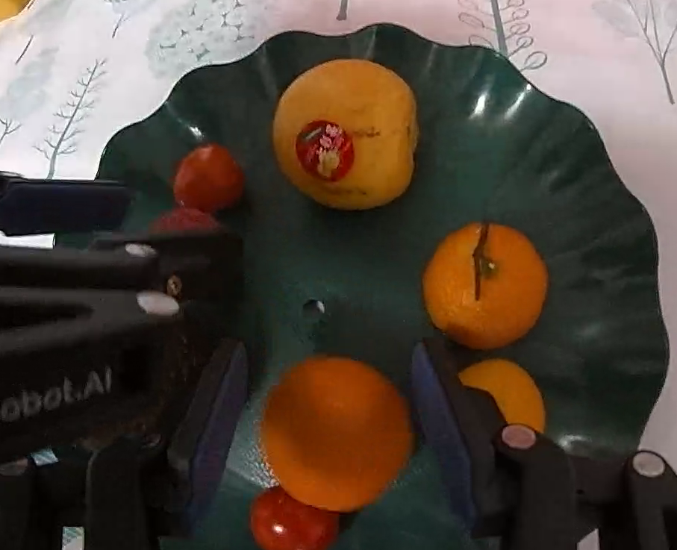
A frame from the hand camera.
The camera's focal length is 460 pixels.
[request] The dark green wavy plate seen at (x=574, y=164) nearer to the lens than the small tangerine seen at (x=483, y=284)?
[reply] No
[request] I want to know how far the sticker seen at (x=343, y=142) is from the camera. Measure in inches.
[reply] 5.5in
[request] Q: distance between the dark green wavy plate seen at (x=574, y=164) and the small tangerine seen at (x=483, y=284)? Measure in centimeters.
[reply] 6.7cm
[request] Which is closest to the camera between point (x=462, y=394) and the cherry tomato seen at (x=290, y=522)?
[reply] Point (x=462, y=394)
